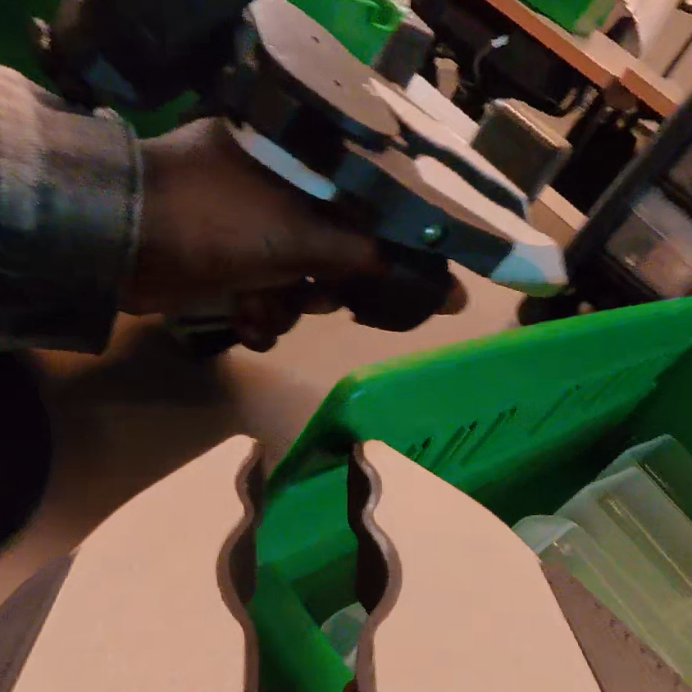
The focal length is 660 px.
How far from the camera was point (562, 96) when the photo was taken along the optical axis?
1938 millimetres

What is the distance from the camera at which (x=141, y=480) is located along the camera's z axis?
211 mm

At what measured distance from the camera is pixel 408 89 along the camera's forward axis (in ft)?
2.483

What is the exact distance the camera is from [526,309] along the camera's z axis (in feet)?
1.440

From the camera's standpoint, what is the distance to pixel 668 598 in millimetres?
258

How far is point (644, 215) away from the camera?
40.2cm

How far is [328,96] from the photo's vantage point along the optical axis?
0.191 meters

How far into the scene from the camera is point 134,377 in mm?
246

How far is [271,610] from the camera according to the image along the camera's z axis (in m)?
0.133
